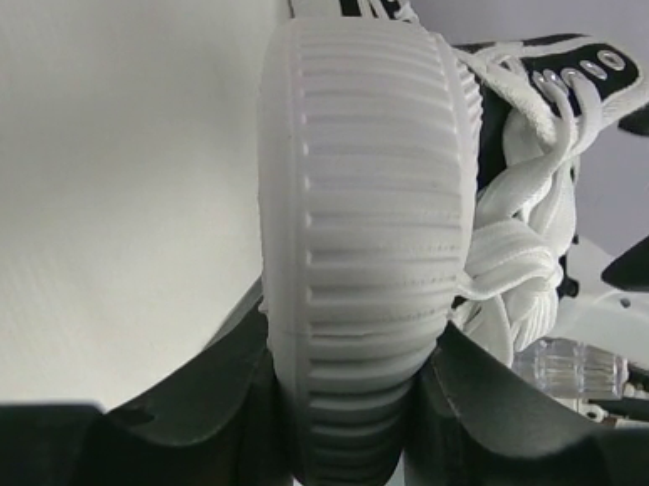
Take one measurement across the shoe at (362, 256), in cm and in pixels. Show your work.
Physical size ≈ 2.9 cm
Opposite edges: (264, 256), (465, 256)
Apparent size = 465 - 264 = 201 px
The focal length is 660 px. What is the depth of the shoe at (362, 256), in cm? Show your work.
Distance = focal length * physical size / apparent size = 660 * 2.9 / 201 = 9.5 cm
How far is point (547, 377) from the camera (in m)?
0.680
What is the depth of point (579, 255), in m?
0.454
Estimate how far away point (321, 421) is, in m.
0.097
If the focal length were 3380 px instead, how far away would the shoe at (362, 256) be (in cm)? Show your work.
Distance = focal length * physical size / apparent size = 3380 * 2.9 / 201 = 48.8 cm
